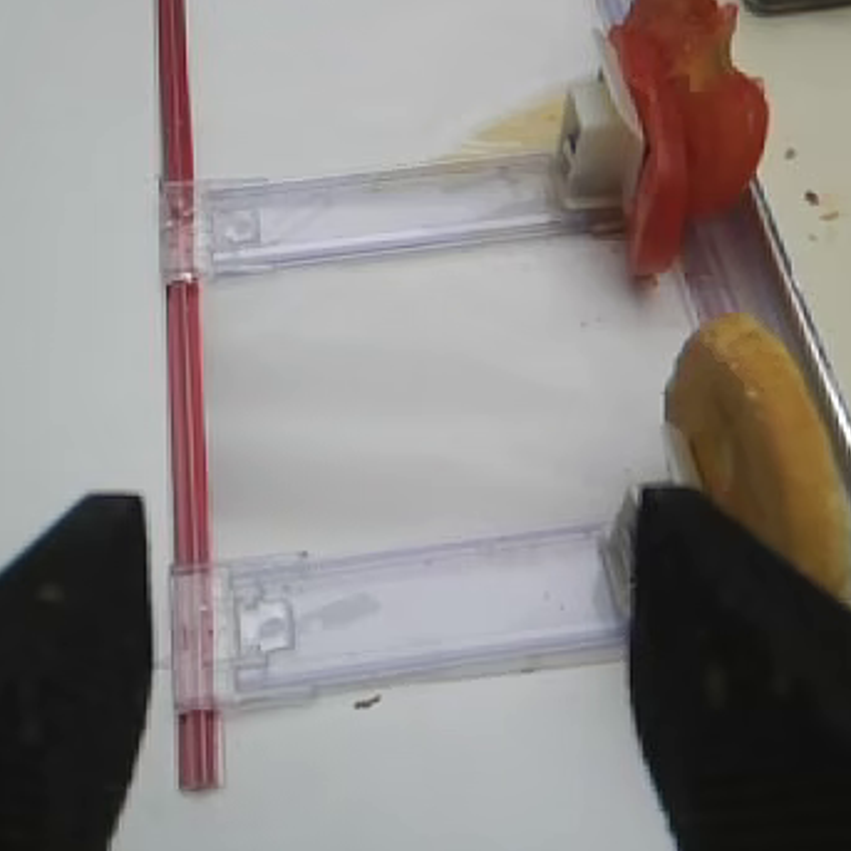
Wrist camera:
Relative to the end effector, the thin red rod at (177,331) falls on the left.
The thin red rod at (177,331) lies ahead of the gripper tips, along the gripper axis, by 252 millimetres.
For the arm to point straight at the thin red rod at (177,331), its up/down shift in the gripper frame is 81 millimetres down.
